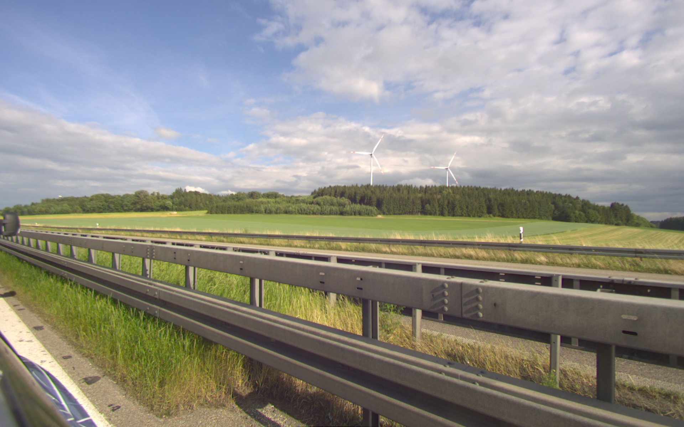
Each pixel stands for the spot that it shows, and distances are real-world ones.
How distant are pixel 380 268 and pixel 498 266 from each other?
13.5 ft

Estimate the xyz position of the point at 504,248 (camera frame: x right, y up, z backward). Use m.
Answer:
(6.93, -1.46, -14.64)

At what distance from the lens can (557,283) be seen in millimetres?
9167

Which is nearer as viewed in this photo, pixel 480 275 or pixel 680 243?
pixel 480 275

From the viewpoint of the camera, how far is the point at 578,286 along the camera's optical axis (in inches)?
337

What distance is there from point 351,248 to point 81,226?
5924cm

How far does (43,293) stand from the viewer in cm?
625

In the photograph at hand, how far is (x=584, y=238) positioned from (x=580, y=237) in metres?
0.33

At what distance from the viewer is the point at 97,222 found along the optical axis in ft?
166

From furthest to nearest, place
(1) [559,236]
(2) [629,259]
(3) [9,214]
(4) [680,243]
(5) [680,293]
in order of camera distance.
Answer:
(1) [559,236]
(2) [629,259]
(4) [680,243]
(5) [680,293]
(3) [9,214]

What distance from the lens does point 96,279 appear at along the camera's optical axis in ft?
17.2

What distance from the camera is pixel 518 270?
1153 centimetres

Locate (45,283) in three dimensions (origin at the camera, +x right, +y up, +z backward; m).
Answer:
(-5.53, -1.33, -6.76)

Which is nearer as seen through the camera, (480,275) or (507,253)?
(480,275)

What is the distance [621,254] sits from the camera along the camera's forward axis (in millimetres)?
12177

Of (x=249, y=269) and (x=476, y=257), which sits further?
(x=476, y=257)

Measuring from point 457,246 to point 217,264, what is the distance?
10.3 m

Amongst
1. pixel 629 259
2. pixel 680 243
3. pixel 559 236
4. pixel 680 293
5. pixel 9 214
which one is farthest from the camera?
pixel 559 236

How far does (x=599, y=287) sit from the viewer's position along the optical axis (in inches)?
338

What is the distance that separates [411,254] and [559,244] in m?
6.11

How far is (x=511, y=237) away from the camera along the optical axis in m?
15.9

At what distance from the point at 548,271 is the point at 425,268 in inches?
148

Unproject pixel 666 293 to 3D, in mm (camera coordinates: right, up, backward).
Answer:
(7223, -1730, -7788)
